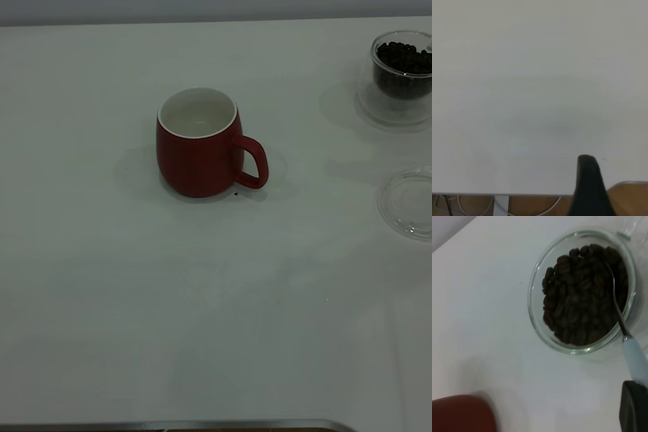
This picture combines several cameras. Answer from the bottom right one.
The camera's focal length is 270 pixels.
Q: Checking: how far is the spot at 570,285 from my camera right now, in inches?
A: About 8.1 in
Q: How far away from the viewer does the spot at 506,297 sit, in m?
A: About 0.354 m
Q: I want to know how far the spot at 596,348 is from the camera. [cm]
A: About 17.7 cm
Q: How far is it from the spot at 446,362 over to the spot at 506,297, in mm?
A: About 162 mm
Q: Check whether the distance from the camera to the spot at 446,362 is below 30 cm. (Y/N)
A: N
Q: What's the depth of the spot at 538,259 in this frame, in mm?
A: About 322 mm
